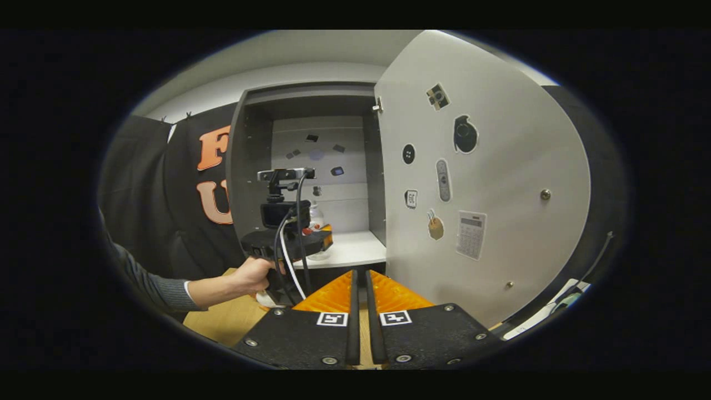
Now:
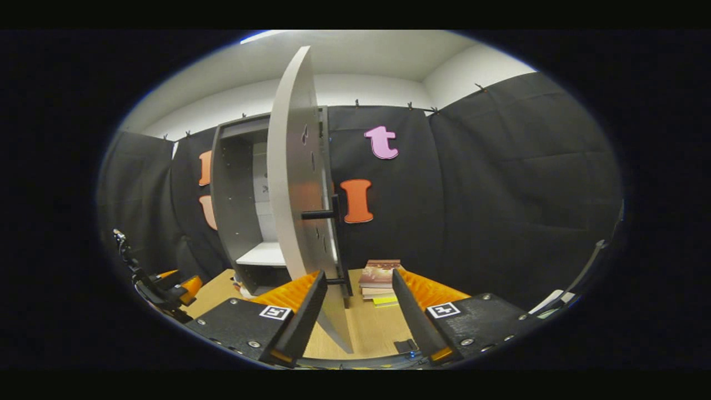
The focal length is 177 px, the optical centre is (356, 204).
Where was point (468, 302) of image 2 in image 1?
on the gripper
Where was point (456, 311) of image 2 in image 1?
on the gripper
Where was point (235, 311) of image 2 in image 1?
on the gripper
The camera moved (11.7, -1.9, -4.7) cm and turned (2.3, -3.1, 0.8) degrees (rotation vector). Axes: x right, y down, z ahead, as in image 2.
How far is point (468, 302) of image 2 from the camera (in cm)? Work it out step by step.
Match in image 1: it moves with the camera, so can't triangulate
Estimated depth ≈ 6.3 cm
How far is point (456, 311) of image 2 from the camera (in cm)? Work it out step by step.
Match in image 1: it moves with the camera, so can't triangulate
Estimated depth ≈ 5.8 cm
